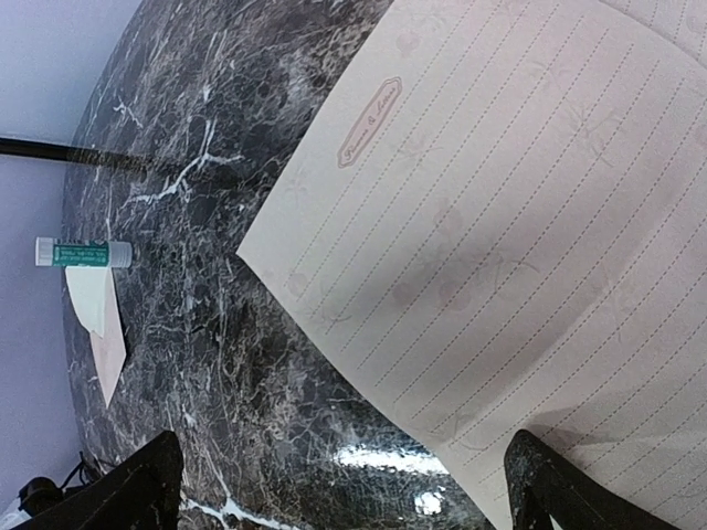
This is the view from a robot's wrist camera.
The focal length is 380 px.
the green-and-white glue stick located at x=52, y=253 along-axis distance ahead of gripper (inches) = 6.4
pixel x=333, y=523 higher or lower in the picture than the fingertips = lower
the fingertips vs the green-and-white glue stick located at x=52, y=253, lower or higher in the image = lower
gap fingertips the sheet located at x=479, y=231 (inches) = 2.9
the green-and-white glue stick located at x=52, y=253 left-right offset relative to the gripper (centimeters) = left 23.8
